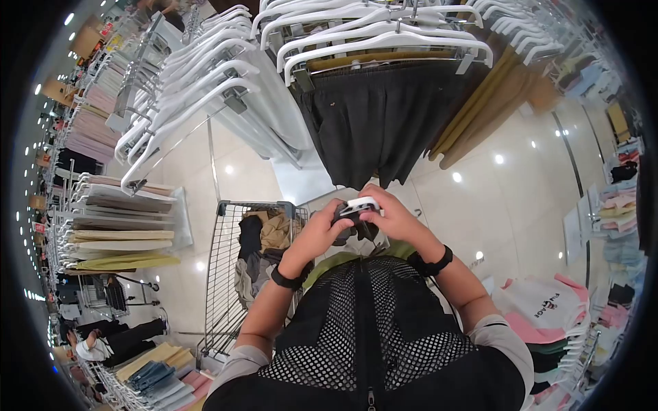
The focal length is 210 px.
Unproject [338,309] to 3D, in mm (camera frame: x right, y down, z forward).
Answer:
(10, 179, 319)

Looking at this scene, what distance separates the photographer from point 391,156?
0.655 m

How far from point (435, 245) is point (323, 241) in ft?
0.764

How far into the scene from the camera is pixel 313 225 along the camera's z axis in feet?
1.380

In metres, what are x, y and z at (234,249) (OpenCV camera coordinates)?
(-0.491, 0.238, 0.966)

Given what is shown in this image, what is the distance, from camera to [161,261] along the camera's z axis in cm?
156.2

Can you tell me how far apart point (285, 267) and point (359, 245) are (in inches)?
45.79

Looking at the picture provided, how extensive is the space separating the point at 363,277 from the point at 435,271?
16.7cm

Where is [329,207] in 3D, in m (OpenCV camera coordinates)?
(-0.005, 0.012, 0.424)

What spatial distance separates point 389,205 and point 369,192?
0.049 m

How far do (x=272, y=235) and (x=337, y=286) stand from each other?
66.3 cm

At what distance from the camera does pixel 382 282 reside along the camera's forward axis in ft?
1.267

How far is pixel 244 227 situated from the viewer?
1.007 metres

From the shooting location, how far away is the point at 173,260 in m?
1.529

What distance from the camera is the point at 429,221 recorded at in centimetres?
151.0

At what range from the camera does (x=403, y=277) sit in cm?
42.0

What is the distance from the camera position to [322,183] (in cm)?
149.3

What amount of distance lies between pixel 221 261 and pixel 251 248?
0.174 meters
